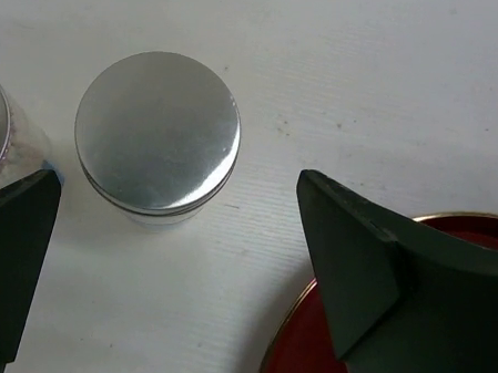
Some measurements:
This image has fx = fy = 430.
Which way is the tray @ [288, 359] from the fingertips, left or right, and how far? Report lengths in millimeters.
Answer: 65 mm right
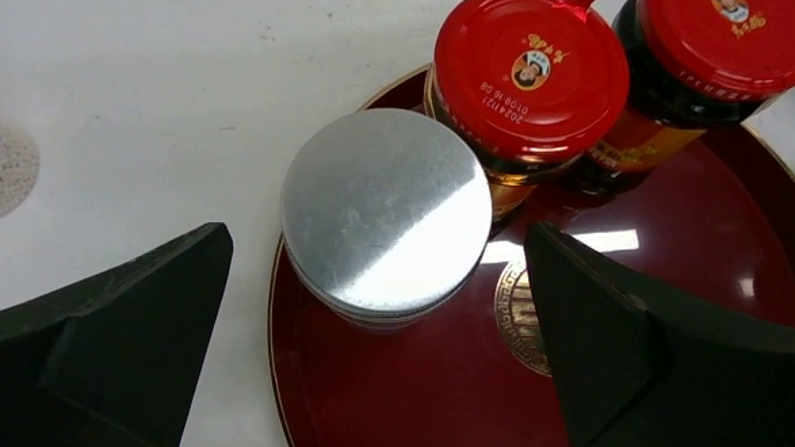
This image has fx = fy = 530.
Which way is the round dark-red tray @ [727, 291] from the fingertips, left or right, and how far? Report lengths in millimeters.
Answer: 192 mm right
